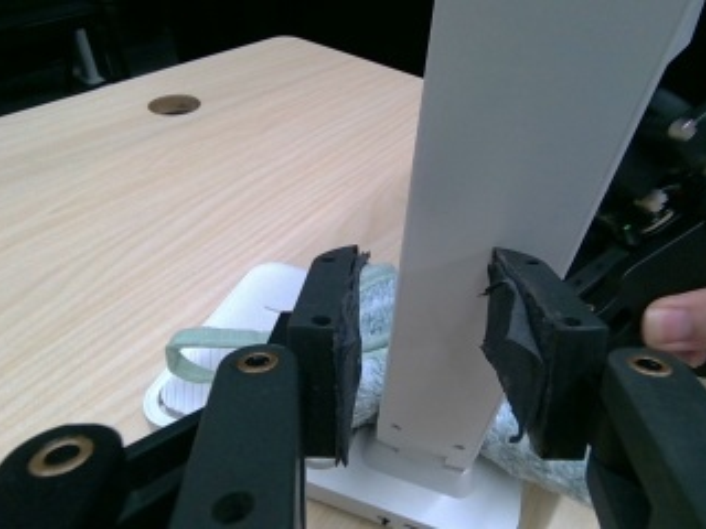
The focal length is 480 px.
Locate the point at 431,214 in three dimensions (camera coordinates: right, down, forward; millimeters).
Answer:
(18, -11, 106)

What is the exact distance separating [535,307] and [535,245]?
0.024 metres

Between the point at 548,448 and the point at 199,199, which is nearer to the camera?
the point at 548,448

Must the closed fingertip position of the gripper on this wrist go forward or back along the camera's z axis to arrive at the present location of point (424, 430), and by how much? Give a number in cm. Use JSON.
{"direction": "forward", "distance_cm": 6.8}

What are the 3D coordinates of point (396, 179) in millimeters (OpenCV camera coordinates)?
(37, -71, 402)

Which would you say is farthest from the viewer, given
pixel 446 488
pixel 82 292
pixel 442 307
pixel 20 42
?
pixel 20 42

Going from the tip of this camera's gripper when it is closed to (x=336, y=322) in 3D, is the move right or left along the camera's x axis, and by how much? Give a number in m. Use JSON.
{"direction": "left", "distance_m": 0.020}

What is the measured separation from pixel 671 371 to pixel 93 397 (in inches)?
9.85

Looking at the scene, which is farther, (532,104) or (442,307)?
(442,307)

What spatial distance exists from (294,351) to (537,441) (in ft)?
0.143

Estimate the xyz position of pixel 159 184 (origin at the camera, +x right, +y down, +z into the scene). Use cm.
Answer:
(-14.9, -6.2, 38.1)

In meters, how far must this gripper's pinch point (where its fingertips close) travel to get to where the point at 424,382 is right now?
0.063

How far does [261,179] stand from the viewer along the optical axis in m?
0.392

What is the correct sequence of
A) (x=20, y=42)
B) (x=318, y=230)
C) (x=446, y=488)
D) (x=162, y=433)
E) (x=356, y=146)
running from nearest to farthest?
(x=162, y=433) < (x=446, y=488) < (x=318, y=230) < (x=356, y=146) < (x=20, y=42)

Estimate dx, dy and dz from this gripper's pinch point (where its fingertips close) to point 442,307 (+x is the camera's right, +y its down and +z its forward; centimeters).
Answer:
(0.8, 0.5, 2.0)

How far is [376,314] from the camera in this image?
0.754 ft

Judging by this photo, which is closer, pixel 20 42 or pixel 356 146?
pixel 356 146

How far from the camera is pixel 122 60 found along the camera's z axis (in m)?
1.617

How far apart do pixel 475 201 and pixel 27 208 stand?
36.1cm

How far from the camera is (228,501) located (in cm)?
5.0

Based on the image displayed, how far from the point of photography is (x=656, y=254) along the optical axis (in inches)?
6.31

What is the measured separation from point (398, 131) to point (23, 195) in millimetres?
314

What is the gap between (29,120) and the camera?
0.451 meters

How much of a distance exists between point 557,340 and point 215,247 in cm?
28.5

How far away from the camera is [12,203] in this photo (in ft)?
1.163

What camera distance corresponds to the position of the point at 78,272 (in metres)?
0.305

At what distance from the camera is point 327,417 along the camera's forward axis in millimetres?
78
